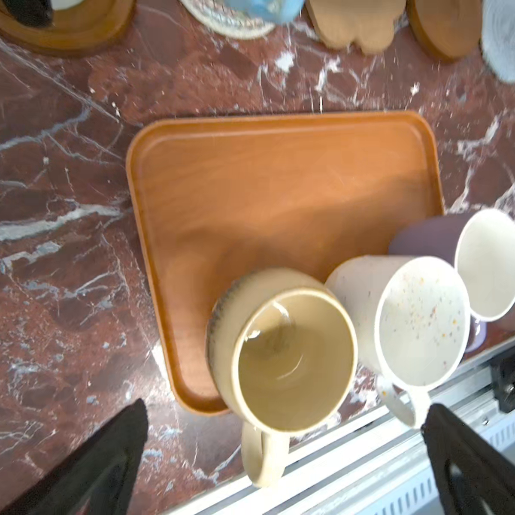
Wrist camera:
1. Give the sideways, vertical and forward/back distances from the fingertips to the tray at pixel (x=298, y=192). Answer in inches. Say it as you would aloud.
One inch to the right, one inch up, eight inches forward.
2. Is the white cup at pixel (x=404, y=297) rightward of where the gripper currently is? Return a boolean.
True
